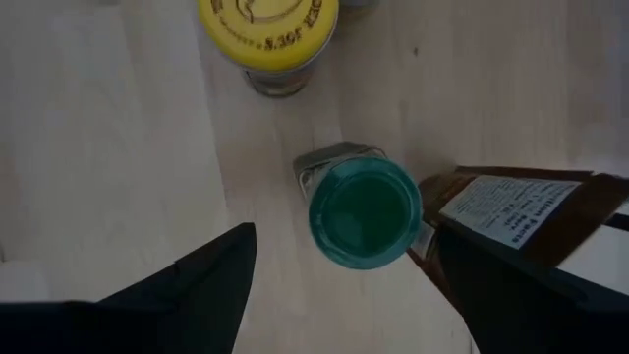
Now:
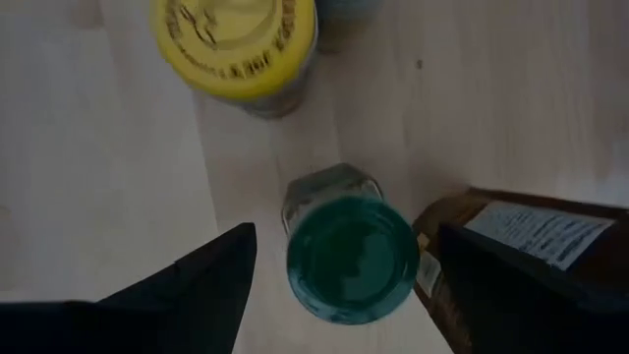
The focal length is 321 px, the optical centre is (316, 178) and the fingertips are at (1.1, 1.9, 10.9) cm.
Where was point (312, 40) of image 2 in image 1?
[334, 21]
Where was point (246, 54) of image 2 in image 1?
[280, 29]
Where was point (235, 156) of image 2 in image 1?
[243, 134]
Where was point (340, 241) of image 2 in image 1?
[357, 194]
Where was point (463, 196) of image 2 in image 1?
[453, 172]
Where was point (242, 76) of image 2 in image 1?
[275, 48]
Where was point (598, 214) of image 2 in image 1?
[569, 178]
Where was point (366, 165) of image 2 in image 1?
[367, 142]
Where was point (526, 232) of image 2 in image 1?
[509, 197]
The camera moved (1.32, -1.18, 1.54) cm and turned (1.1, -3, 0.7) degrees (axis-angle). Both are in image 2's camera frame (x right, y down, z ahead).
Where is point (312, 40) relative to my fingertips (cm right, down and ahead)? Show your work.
Match in image 1: (334, 21)
Lens distortion: small
With the camera's turn undone = (334, 21) rotated by (-1.1, 3, -0.7) degrees = (349, 28)
Shift in x = 349 - 312 = 37 px
Pixels from centre = 349 - 316 = 33 px
Depth = (focal length * move right - pixels from centre * move ahead) / shift = (321 * 1.32 - 33 * 1.54) / 37 = (423.72 - 50.82) / 37 = 372.9 / 37 = 10.1 cm
Right of the camera = (x - centre x) * depth / focal length = (312 - 316) * 10.1 / 321 = -0.1 cm
Down from the camera = (y - centre y) * depth / focal length = (40 - 178) * 10.1 / 321 = -4.3 cm
From the fingertips = (right, down, depth) - fingertips = (-0.1, -4.3, 10.1) - (1.1, 1.9, 10.9) = (-1.2, -6.2, -0.8) cm
Would the fingertips close on that exact spot? no
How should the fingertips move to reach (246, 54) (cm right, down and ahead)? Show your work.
Match in image 1: (280, 29)
Lens distortion: small
With the camera's turn undone = (280, 29) rotated by (-1.1, 3, -0.7) degrees = (295, 37)
Shift in x = 295 - 246 = 49 px
Pixels from centre = 295 - 316 = -21 px
Depth = (focal length * move right - pixels from centre * move ahead) / shift = (321 * 1.32 - (-21) * 1.54) / 49 = (423.72 - (-32.34)) / 49 = 456.06 / 49 = 9.3 cm
Right of the camera = (x - centre x) * depth / focal length = (246 - 316) * 9.3 / 321 = -2.0 cm
Down from the camera = (y - centre y) * depth / focal length = (54 - 178) * 9.3 / 321 = -3.6 cm
From the fingertips = (right, down, depth) - fingertips = (-2.0, -3.6, 9.3) - (1.1, 1.9, 10.9) = (-3.1, -5.5, -1.6) cm
Would the fingertips close on that exact spot? no
